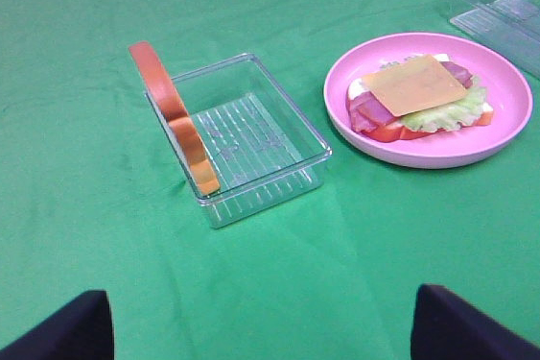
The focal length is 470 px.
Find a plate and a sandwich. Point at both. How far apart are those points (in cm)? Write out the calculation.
Plate: pixel (440, 150), depth ≈ 48.3 cm
Sandwich: pixel (423, 96), depth ≈ 49.0 cm
Difference across the image ≈ 5.8 cm
Depth difference = 49.0 − 48.3 = 0.7 cm
Total distance = √(difference across the image² + depth difference²) = √(5.8² + 0.7²) = 5.8 cm
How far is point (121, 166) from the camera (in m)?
0.512
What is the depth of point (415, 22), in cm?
64.5
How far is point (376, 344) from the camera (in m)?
0.363
